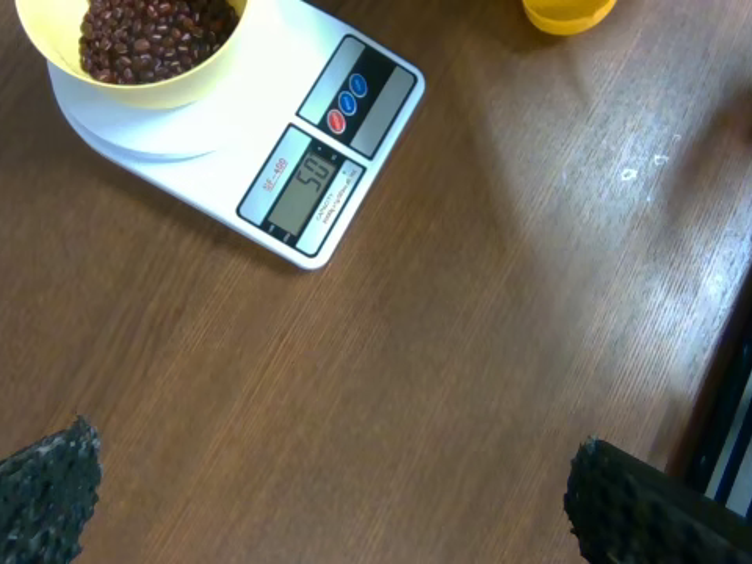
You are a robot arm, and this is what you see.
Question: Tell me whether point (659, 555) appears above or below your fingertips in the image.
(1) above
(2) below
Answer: 2

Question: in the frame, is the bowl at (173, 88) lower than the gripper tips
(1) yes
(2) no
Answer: 2

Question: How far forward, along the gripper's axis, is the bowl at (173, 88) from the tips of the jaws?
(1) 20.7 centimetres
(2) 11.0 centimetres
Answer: 1

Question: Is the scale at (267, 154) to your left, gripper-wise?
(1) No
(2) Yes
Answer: 2

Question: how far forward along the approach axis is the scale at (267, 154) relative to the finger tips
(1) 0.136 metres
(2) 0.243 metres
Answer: 2

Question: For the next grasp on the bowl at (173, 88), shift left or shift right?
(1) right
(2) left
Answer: 2

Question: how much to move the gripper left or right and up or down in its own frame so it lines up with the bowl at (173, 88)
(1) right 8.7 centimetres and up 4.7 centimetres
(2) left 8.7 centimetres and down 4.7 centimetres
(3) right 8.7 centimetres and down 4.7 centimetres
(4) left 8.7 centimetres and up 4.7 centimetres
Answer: 4

